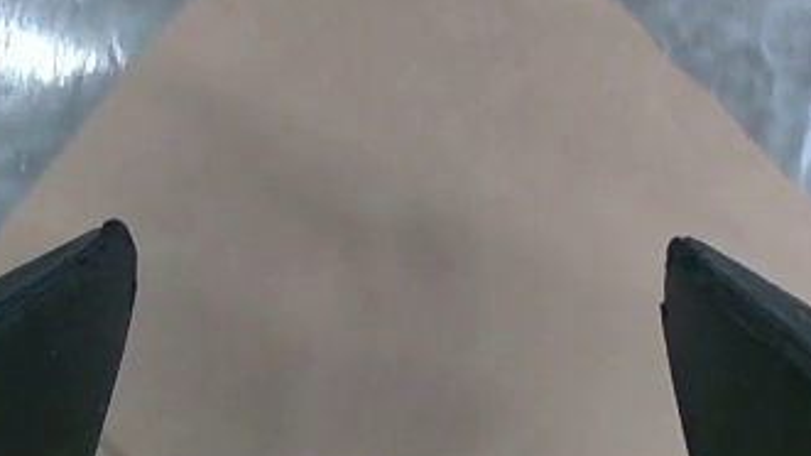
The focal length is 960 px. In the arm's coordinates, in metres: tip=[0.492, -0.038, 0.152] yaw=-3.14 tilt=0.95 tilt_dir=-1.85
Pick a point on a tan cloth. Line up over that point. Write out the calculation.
Tan cloth: at (400, 165)
Spot straight below the gripper: (246, 210)
Gap right in the picture ≈ 0.046 m
Gap up in the picture ≈ 0.013 m
Picture right, in the arm's axes = (cos(yaw), sin(yaw)) = (cos(-3.14), sin(-3.14)) = (-1.000, -0.002)
Picture up, in the arm's axes = (-sin(yaw), cos(yaw)) = (0.002, -1.000)
Move = gap right × picture right + gap up × picture up = 0.046 × (-1.000, -0.002) + 0.013 × (0.002, -1.000) = (-0.046, -0.013) m
Goal = tip + move = (0.492, -0.038) + (-0.046, -0.013) = (0.446, -0.051) m
Length of the move = √((-0.046)² + (-0.013)²) = 0.048 m
Already lined up (within 0.02 m)? 0.048 ≥ 0.02, so no
